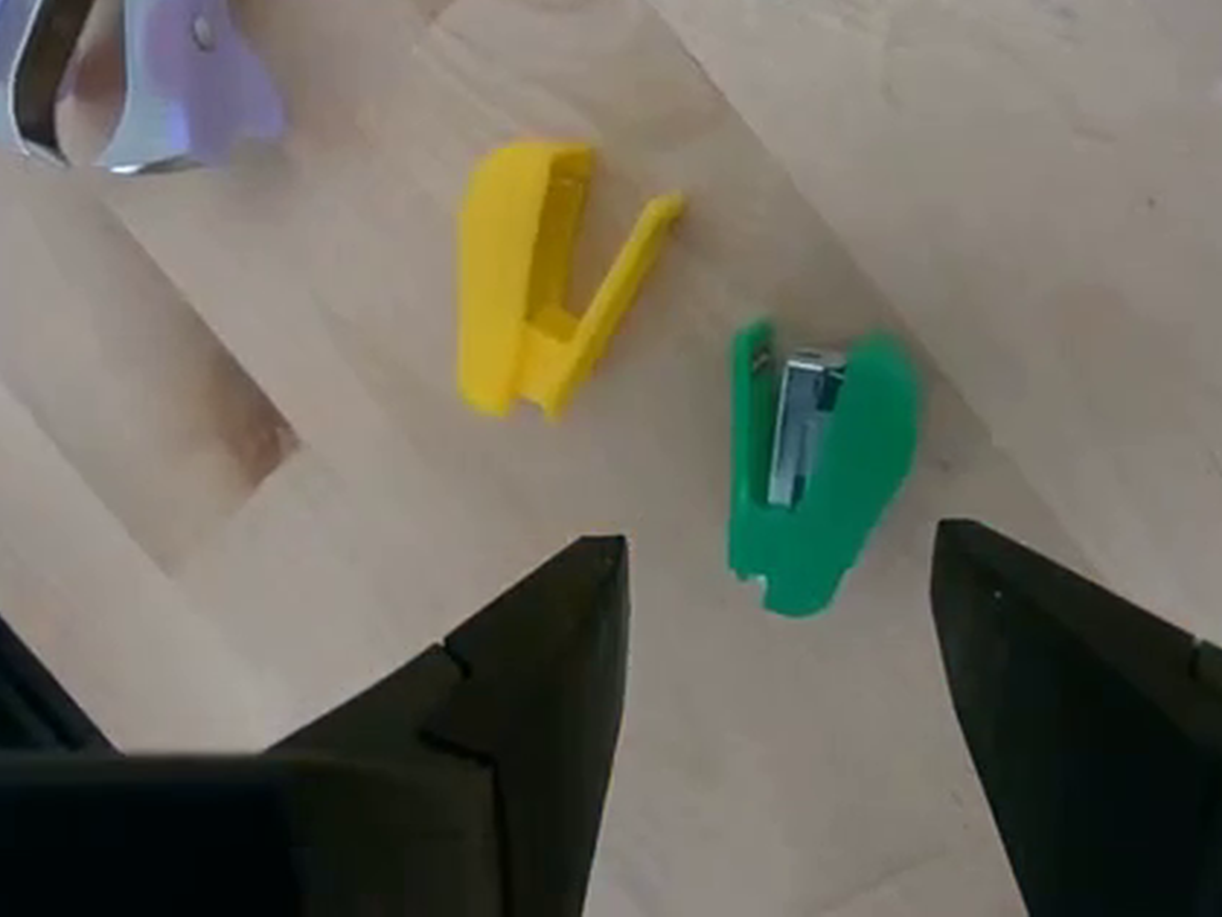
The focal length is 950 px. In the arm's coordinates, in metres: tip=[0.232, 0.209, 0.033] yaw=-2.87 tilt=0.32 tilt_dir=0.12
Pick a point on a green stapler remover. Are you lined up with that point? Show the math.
Green stapler remover: at (816, 461)
Going straight down, the gripper lands at: (812, 495)
Offset right in the picture ≈ 0.000 m
Offset up in the picture ≈ 0.004 m
Picture right, in the arm's axes = (cos(yaw), sin(yaw)) = (cos(-2.87), sin(-2.87)) = (-0.963, -0.268)
Picture up, in the arm's axes = (-sin(yaw), cos(yaw)) = (0.268, -0.963)
Move = offset right × picture right + offset up × picture up = 0.000 × (-0.963, -0.268) + 0.004 × (0.268, -0.963) = (0.001, -0.004) m
New position = tip + move = (0.232, 0.209) + (0.001, -0.004) = (0.233, 0.205) m
Length of the move = √(0.001² + (-0.004)²) = 0.004 m
Lined up (within 0.02 m)? 0.004 < 0.02, so yes
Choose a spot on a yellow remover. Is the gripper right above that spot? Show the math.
Yellow remover: at (545, 278)
Going straight down, the gripper lands at: (812, 495)
Offset right in the picture ≈ -0.039 m
Offset up in the picture ≈ 0.027 m
Picture right, in the arm's axes = (cos(yaw), sin(yaw)) = (cos(-2.87), sin(-2.87)) = (-0.963, -0.268)
Picture up, in the arm's axes = (-sin(yaw), cos(yaw)) = (0.268, -0.963)
Move = offset right × picture right + offset up × picture up = -0.039 × (-0.963, -0.268) + 0.027 × (0.268, -0.963) = (0.045, -0.016) m
New position = tip + move = (0.232, 0.209) + (0.045, -0.016) = (0.277, 0.193) m
Length of the move = √(0.045² + (-0.016)²) = 0.048 m
Lined up (within 0.02 m)? 0.048 ≥ 0.02, so no
